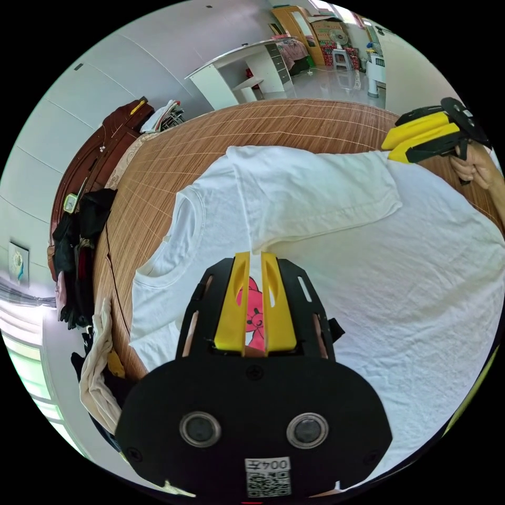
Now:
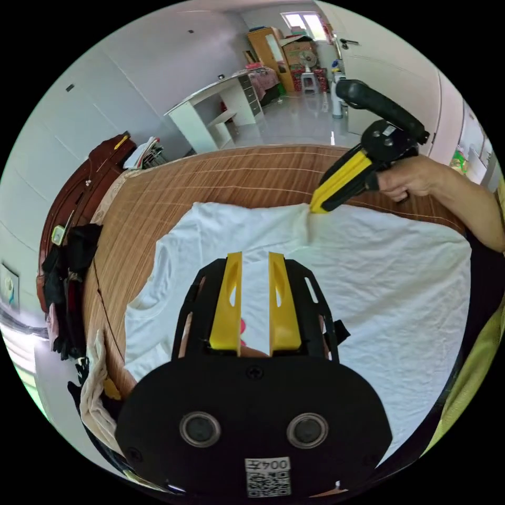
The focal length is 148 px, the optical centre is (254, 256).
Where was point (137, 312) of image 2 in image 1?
[148, 280]
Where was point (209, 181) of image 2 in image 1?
[245, 128]
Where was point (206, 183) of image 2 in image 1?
[242, 130]
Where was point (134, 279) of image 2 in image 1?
[147, 240]
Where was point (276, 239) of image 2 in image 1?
[347, 193]
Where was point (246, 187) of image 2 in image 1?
[298, 133]
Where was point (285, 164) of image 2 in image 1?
[344, 117]
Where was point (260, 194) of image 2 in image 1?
[318, 141]
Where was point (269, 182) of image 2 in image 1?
[327, 132]
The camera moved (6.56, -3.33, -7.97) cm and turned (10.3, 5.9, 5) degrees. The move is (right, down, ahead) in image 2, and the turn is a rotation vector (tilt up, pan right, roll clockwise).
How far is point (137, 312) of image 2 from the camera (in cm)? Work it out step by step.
In image 1: (148, 280)
Lens distortion: too large to triangulate
Depth by eye ≈ 33.5 cm
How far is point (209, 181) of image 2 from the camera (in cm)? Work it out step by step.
In image 1: (245, 128)
Lens distortion: too large to triangulate
Depth by eye ≈ 44.7 cm
